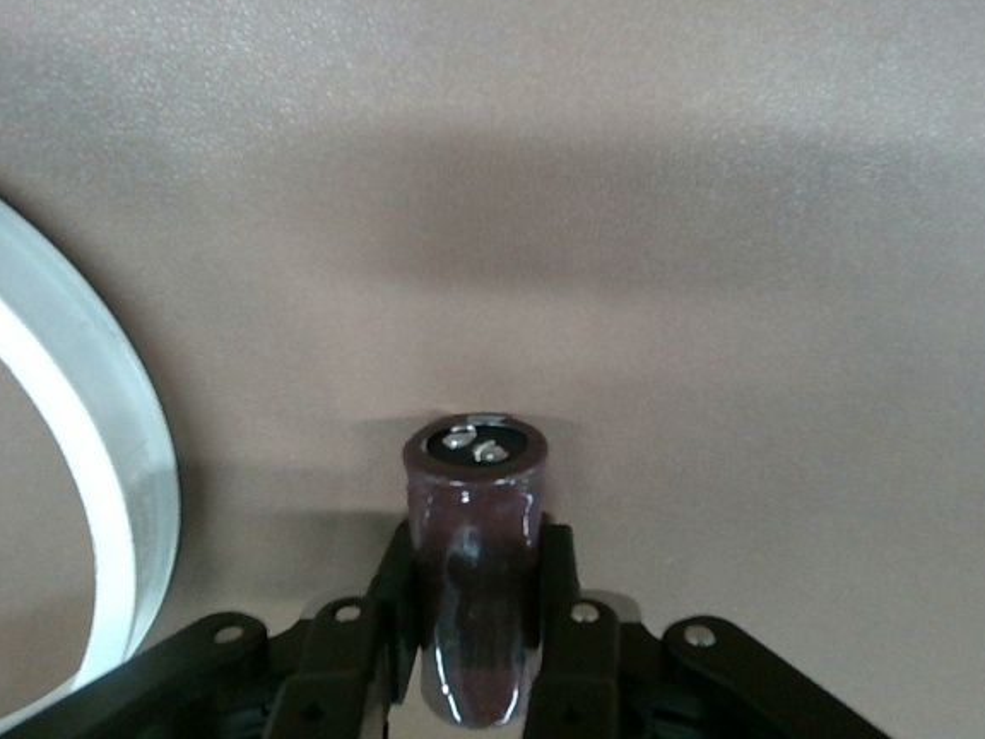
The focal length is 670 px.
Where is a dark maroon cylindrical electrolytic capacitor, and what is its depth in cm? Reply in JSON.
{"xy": [472, 579], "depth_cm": 13.3}
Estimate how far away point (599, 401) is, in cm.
15.3
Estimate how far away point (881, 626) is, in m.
0.180
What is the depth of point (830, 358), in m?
0.154
